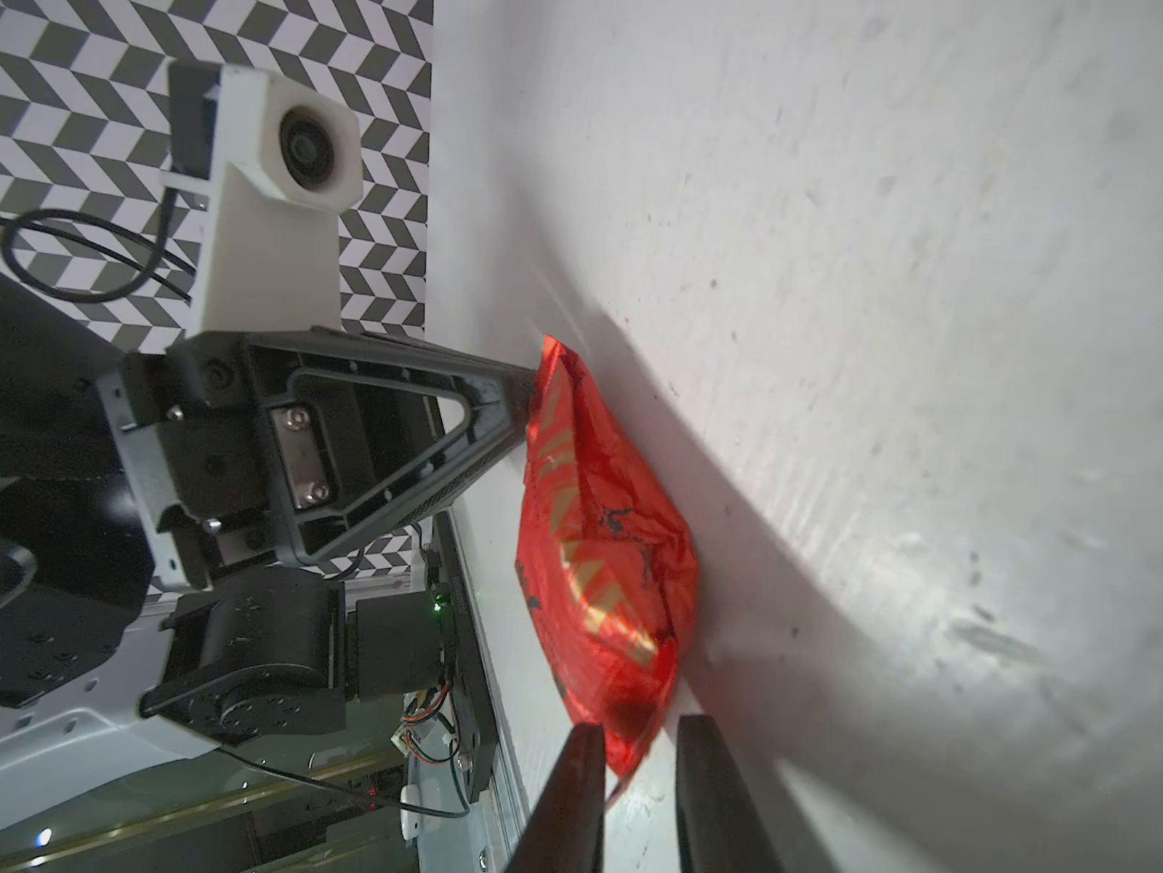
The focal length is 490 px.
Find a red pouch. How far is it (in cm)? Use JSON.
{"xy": [605, 556], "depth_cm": 9.8}
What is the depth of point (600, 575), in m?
0.096
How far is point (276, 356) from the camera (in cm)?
14.5
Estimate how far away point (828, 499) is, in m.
0.073
